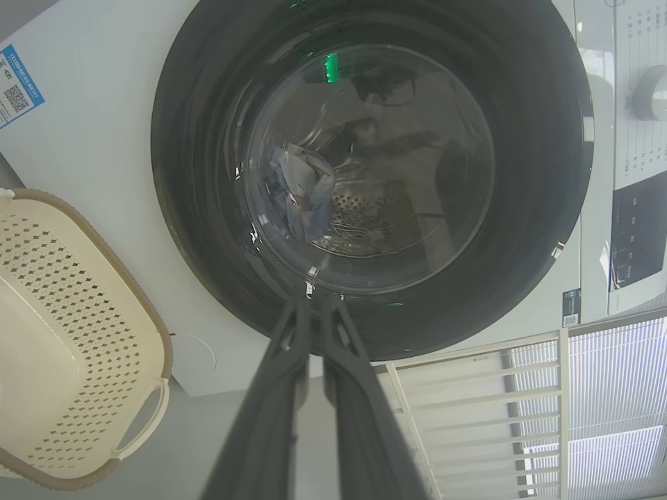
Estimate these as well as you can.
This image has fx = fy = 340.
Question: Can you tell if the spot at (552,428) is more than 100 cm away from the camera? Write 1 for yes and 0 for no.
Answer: 1

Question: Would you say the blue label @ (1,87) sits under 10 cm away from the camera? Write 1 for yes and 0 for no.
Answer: 0

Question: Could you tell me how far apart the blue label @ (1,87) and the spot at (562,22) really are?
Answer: The distance is about 58 cm.

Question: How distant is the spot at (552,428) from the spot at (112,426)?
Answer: They're about 173 cm apart.

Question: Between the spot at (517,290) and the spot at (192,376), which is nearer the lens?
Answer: Looks like the spot at (517,290).

